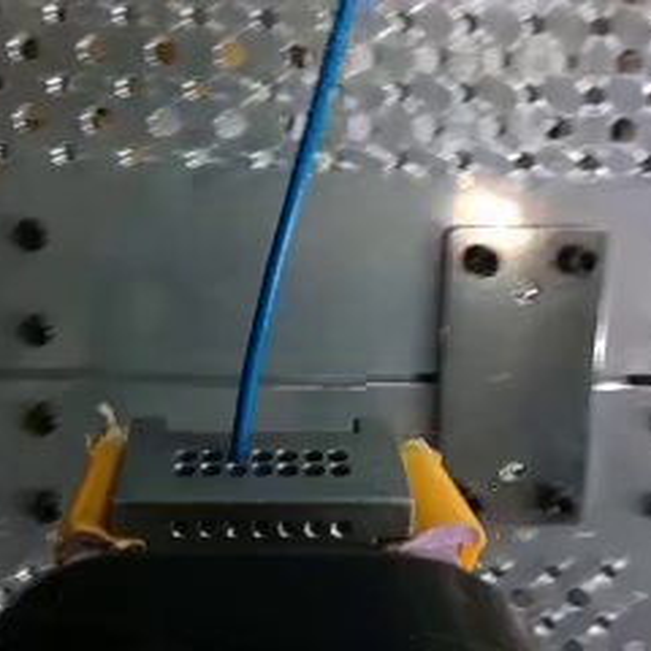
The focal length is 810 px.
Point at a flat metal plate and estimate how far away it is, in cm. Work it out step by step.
Location: (519, 367)
Endpoints: (507, 525), (526, 227)
Size in pixels = √((526 − 507)² + (525 − 227)²) = 299 px
Physical size ≈ 9.9 cm
Depth = focal length × physical size / size in pixels = 810 × 9.9 / 299 = 26.8 cm
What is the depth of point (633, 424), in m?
0.27
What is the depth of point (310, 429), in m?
0.27
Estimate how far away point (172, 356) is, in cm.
26.3
